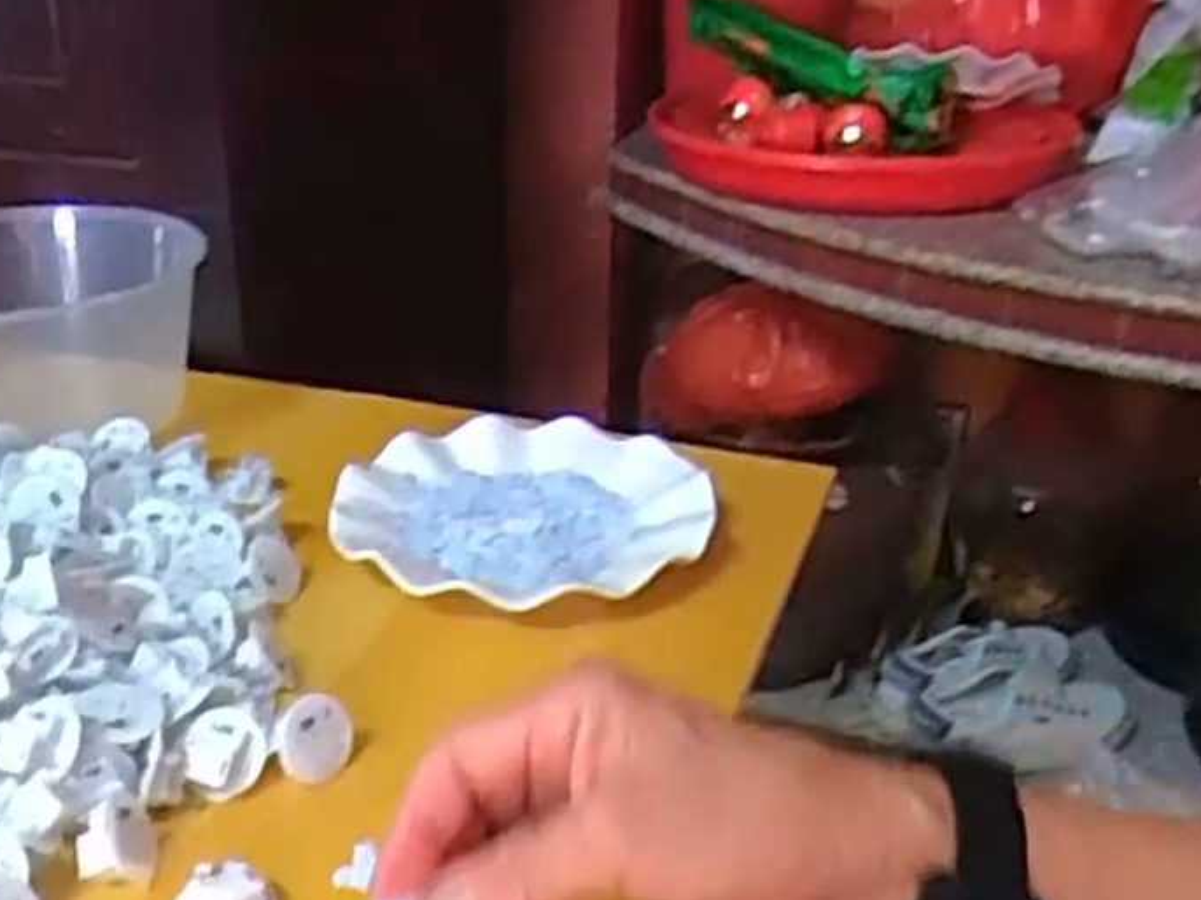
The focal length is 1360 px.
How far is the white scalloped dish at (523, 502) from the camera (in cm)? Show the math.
Edge pixels: (329, 509), (717, 521)
Actual size ≈ 19.4 cm
Size in the image = √((717 − 329)² + (521 − 509)²) = 388 px
Depth = focal length × actual size / size in the image = 1360 × 19.4 / 388 = 68.0 cm
